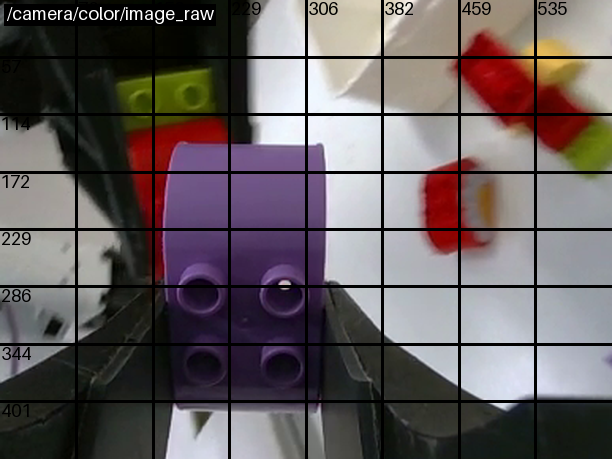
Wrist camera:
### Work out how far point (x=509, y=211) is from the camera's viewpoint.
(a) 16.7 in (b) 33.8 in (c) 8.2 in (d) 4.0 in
a

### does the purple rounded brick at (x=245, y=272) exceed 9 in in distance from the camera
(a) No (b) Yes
a

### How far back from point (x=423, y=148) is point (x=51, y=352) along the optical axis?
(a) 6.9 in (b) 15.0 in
b

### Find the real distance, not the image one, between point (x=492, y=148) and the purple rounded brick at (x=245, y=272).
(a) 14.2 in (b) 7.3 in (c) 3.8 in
a

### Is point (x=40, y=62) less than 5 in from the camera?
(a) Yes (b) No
b

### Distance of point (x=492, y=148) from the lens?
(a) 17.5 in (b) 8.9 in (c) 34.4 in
a

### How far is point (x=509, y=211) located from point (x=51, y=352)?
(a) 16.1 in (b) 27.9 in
b

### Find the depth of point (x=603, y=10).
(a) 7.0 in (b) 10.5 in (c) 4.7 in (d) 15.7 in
d

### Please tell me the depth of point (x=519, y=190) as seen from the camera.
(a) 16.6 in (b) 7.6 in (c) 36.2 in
a

